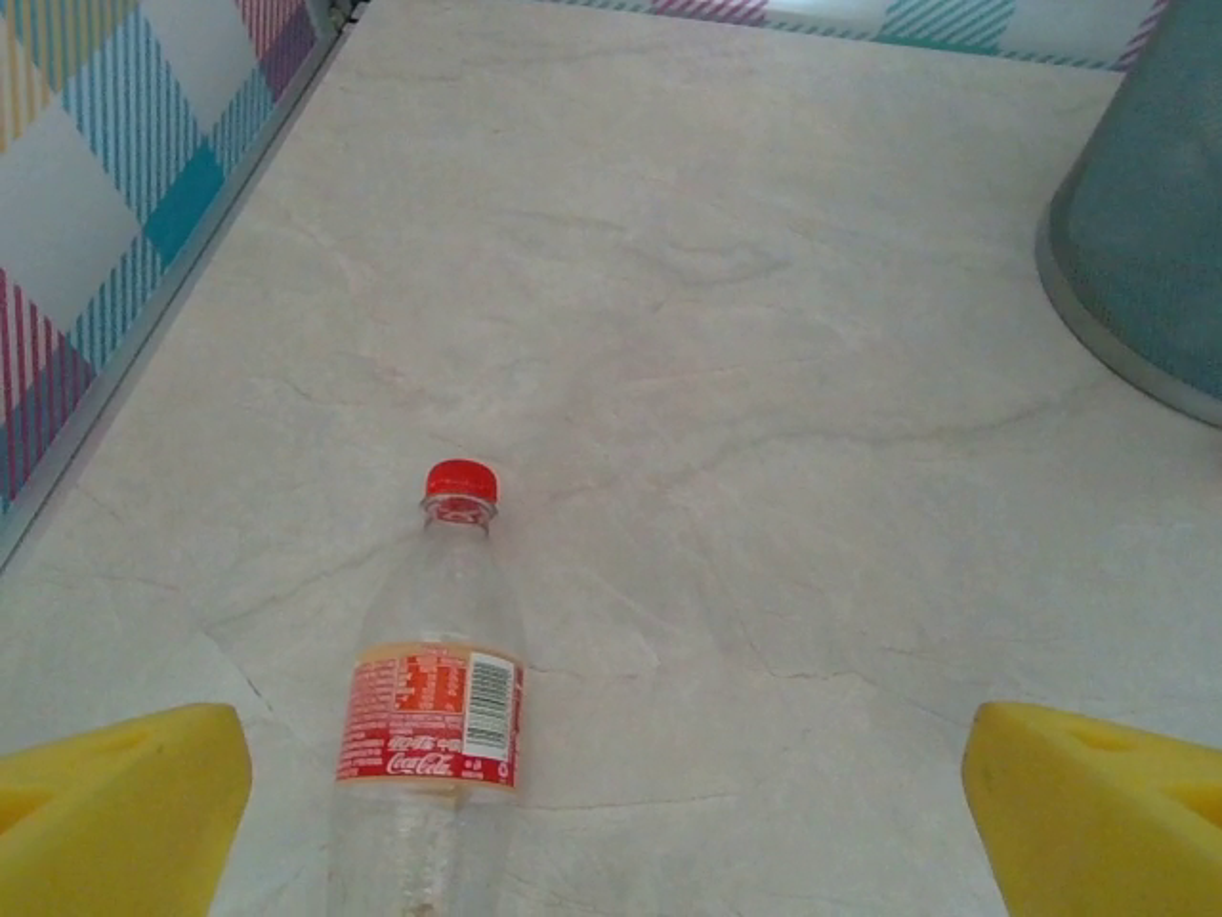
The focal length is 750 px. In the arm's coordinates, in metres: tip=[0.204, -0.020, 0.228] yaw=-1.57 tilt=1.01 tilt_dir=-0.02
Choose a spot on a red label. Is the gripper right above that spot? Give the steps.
Red label: pixel (434, 707)
Where the gripper would land: (581, 862)
Error right in the picture ≈ -0.049 m
Error up in the picture ≈ 0.041 m
Picture right, in the arm's axes = (cos(yaw), sin(yaw)) = (cos(-1.57), sin(-1.57)) = (0.001, -1.000)
Picture up, in the arm's axes = (-sin(yaw), cos(yaw)) = (1.000, 0.001)
Move = error right * picture right + error up * picture up = -0.049 * (0.001, -1.000) + 0.041 * (1.000, 0.001) = (0.041, 0.049) m
New position = tip + move = (0.204, -0.020) + (0.041, 0.049) = (0.245, 0.029) m
Length of the move = sqrt(0.041^2 + 0.049^2) = 0.064 m
Lined up (within 0.02 m)? 0.064 >= 0.02, so no
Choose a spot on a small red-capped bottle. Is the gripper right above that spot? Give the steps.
Small red-capped bottle: pixel (430, 768)
Where the gripper would land: (581, 862)
Error right in the picture ≈ -0.048 m
Error up in the picture ≈ 0.022 m
Picture right, in the arm's axes = (cos(yaw), sin(yaw)) = (cos(-1.57), sin(-1.57)) = (0.001, -1.000)
Picture up, in the arm's axes = (-sin(yaw), cos(yaw)) = (1.000, 0.001)
Move = error right * picture right + error up * picture up = -0.048 * (0.001, -1.000) + 0.022 * (1.000, 0.001) = (0.022, 0.048) m
New position = tip + move = (0.204, -0.020) + (0.022, 0.048) = (0.226, 0.028) m
Length of the move = sqrt(0.022^2 + 0.048^2) = 0.053 m
Lined up (within 0.02 m)? 0.053 >= 0.02, so no
